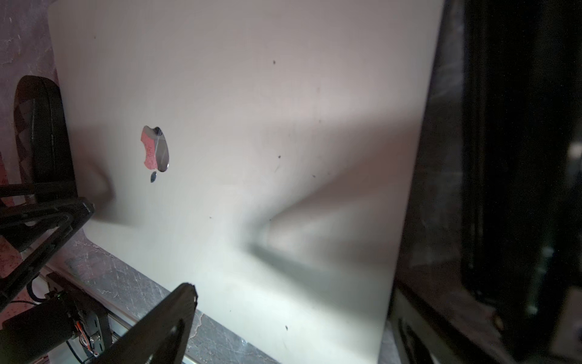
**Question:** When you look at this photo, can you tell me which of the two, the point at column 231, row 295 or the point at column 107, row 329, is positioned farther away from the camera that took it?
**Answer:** The point at column 107, row 329 lies farther out.

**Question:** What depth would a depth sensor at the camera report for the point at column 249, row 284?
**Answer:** I'd estimate 12.3 cm.

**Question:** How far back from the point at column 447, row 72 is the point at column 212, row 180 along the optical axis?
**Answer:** Roughly 4.5 cm farther from the camera.

